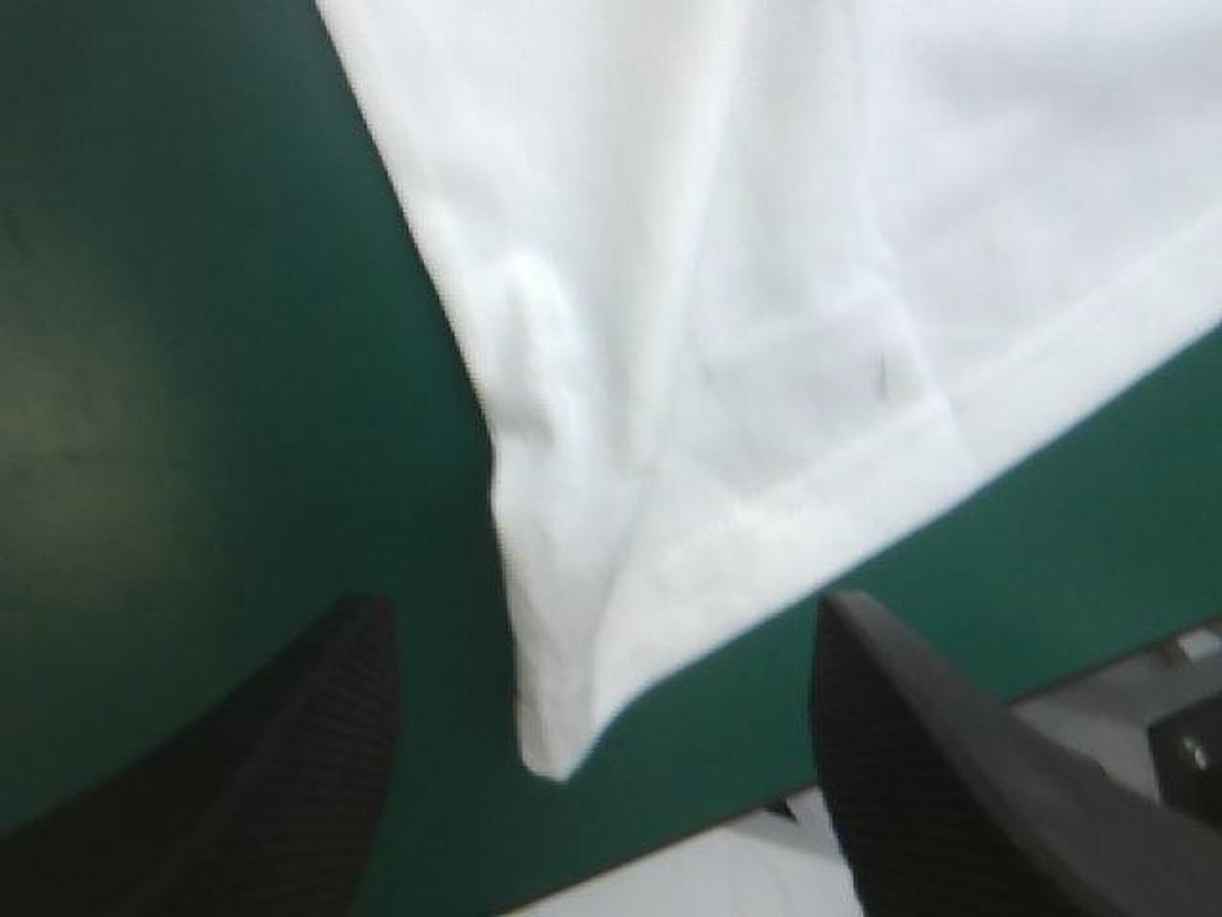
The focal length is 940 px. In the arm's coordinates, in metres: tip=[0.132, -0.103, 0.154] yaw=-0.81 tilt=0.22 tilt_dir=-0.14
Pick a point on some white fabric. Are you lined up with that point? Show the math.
White fabric: pixel (783, 266)
Where the gripper would land: (548, 490)
Error right in the picture ~ 0.050 m
Error up in the picture ~ 0.042 m
Picture right, in the arm's axes = (cos(yaw), sin(yaw)) = (cos(-0.81), sin(-0.81)) = (0.689, -0.724)
Picture up, in the arm's axes = (-sin(yaw), cos(yaw)) = (0.724, 0.689)
Move = error right * picture right + error up * picture up = 0.050 * (0.689, -0.724) + 0.042 * (0.724, 0.689) = (0.065, -0.007) m
New position = tip + move = (0.132, -0.103) + (0.065, -0.007) = (0.197, -0.110) m
Length of the move = sqrt(0.065**2 + (-0.007)**2) = 0.065 m
Lined up (within 0.02 m)? 0.065 >= 0.02, so no
